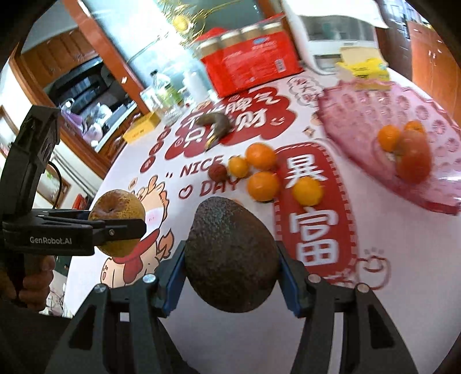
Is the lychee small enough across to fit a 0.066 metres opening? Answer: yes
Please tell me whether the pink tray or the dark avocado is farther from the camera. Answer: pink tray
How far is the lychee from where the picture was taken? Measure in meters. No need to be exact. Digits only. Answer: 0.26
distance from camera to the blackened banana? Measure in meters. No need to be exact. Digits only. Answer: 0.35
